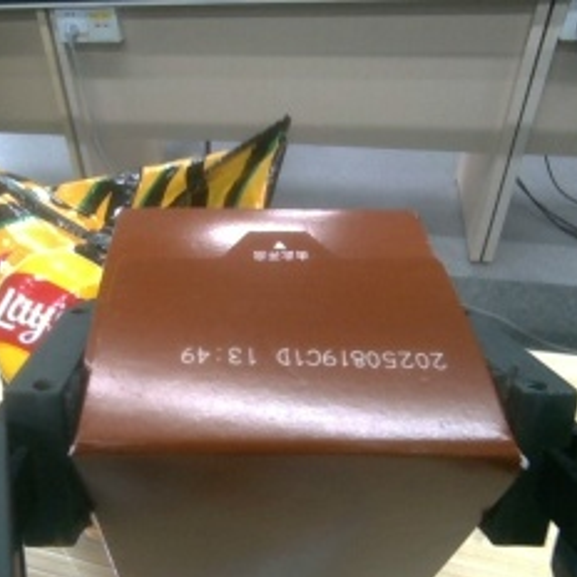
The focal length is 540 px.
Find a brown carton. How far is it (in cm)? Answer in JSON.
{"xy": [299, 458], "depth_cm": 6.6}
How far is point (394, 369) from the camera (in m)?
0.072
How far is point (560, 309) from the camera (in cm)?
135.8
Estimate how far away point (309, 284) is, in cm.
8.4
